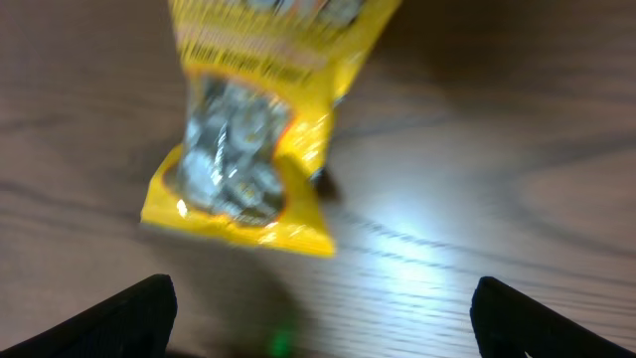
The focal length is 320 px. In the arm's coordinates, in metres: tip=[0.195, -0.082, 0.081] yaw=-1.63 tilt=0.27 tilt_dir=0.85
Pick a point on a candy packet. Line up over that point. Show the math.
Candy packet: pixel (272, 53)
Where the gripper would land: (354, 193)
Offset right in the picture ≈ -0.030 m
Offset up in the picture ≈ 0.070 m
Picture right, in the arm's axes = (cos(yaw), sin(yaw)) = (cos(-1.63), sin(-1.63)) = (-0.059, -0.998)
Picture up, in the arm's axes = (-sin(yaw), cos(yaw)) = (0.998, -0.059)
Move = offset right × picture right + offset up × picture up = -0.030 × (-0.059, -0.998) + 0.070 × (0.998, -0.059) = (0.072, 0.026) m
New position = tip + move = (0.195, -0.082) + (0.072, 0.026) = (0.267, -0.056) m
Length of the move = √(0.072² + 0.026²) = 0.077 m
Lined up already (within 0.02 m)? 0.077 ≥ 0.02, so no
